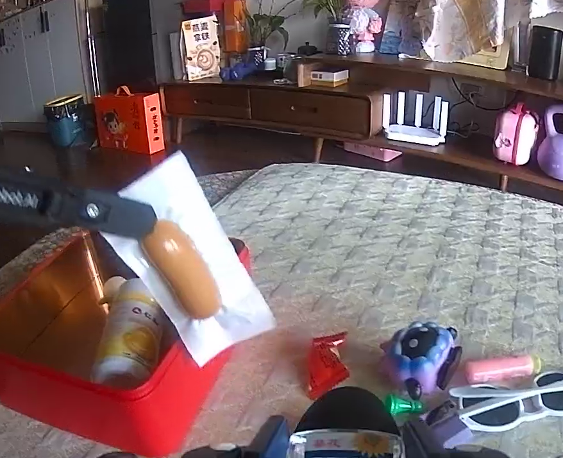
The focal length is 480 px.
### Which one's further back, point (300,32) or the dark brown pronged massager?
No dark brown pronged massager in view, so I can't say.

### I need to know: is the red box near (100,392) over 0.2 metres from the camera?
Yes

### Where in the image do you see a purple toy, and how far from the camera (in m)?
(419,353), 0.29 metres

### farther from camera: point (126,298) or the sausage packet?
Point (126,298)

